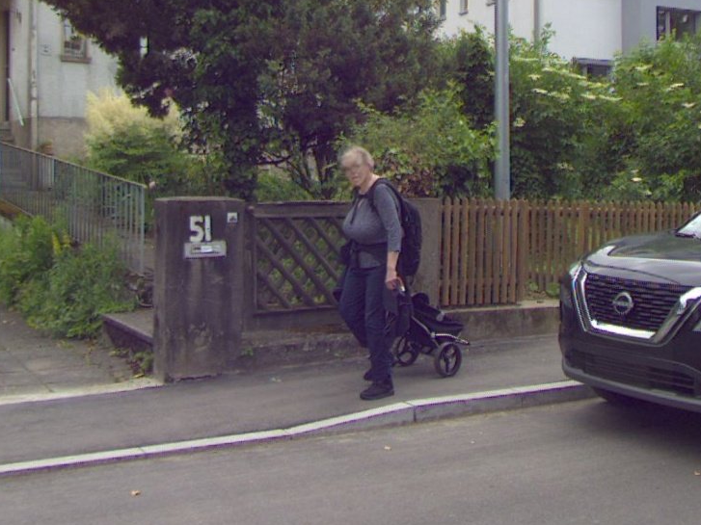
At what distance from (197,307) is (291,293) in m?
1.74

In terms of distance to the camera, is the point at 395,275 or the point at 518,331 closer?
the point at 395,275

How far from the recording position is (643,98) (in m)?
10.9

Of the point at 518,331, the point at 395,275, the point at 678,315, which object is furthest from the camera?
the point at 518,331

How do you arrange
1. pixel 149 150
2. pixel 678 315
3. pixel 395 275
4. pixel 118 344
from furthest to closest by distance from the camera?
pixel 149 150 → pixel 118 344 → pixel 395 275 → pixel 678 315

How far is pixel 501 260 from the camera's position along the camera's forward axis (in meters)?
8.57

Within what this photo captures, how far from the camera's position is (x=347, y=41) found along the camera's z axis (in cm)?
939

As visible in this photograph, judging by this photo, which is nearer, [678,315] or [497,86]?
[678,315]

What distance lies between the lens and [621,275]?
5.71 meters

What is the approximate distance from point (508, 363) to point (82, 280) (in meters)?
4.19

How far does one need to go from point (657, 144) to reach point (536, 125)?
134cm

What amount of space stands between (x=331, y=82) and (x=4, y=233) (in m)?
4.69

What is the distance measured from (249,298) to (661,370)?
121 inches

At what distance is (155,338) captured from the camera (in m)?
6.74

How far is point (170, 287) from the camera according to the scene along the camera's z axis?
6.77 metres

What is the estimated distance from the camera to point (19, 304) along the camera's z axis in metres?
9.96

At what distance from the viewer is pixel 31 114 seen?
16757mm

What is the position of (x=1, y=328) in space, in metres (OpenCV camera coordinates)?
(-3.34, 0.60, 8.97)

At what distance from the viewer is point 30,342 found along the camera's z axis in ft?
27.1

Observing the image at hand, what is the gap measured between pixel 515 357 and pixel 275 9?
4362 millimetres

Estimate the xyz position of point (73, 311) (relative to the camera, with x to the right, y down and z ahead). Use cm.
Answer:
(-256, 43, 872)

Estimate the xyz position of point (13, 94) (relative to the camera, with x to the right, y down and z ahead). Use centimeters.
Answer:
(-631, -300, 1724)

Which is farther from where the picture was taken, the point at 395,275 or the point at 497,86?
the point at 497,86
